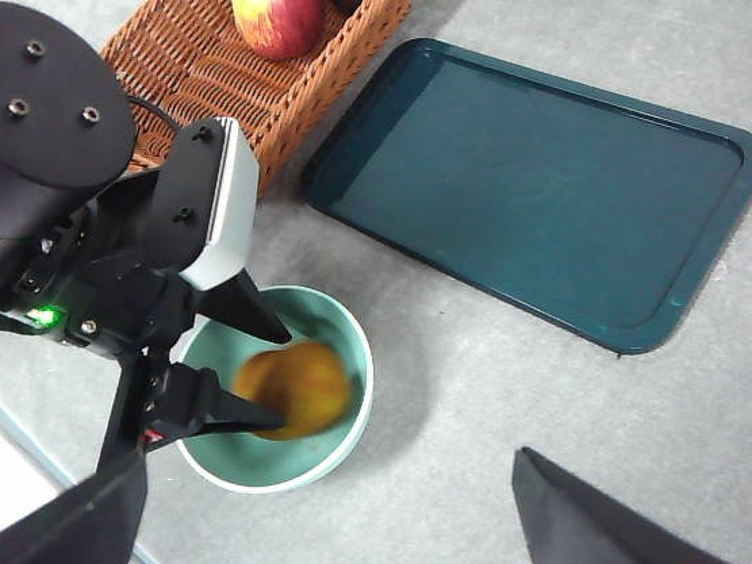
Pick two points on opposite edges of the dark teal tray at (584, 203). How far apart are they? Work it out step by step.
Actual span ≈ 26.6 cm
Edge pixels: (362, 93), (714, 257)
Apparent span = √((714 - 362)² + (257 - 93)²) = 388 px
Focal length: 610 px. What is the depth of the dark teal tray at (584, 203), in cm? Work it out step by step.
Depth = focal length × actual span / apparent span = 610 × 26.6 / 388 = 41.8 cm
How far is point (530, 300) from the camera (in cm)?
36.5
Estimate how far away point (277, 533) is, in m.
0.36
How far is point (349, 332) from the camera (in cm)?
34.7
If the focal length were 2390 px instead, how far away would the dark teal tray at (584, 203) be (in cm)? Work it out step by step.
Depth = focal length × actual span / apparent span = 2390 × 26.6 / 388 = 163.9 cm
